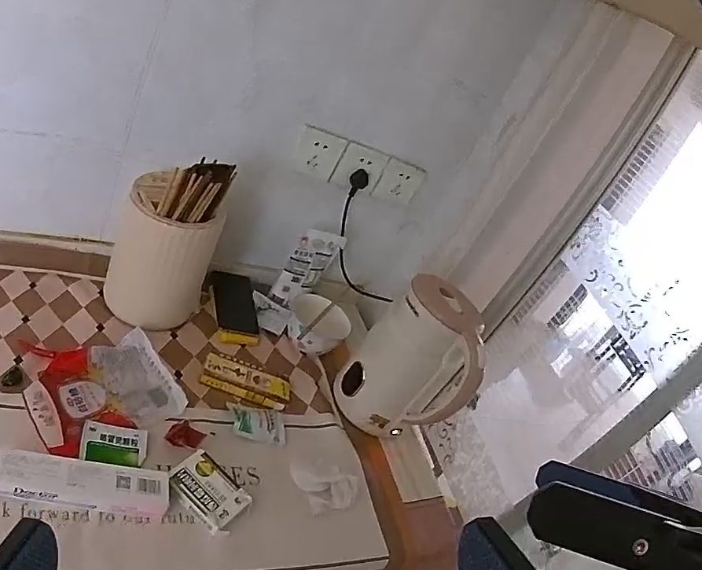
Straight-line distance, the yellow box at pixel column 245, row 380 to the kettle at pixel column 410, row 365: 26.4 centimetres.
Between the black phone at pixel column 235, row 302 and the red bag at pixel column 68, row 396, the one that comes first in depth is the red bag.
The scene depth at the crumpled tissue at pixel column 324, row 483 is 66.6 centimetres.
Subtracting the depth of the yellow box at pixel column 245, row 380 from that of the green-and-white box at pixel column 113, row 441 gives -21.0 centimetres.
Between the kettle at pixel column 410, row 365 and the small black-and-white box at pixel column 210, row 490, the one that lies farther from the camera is the kettle.
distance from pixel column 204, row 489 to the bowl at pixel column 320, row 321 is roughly 40.9 centimetres
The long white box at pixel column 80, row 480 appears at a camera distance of 44.0 centimetres.
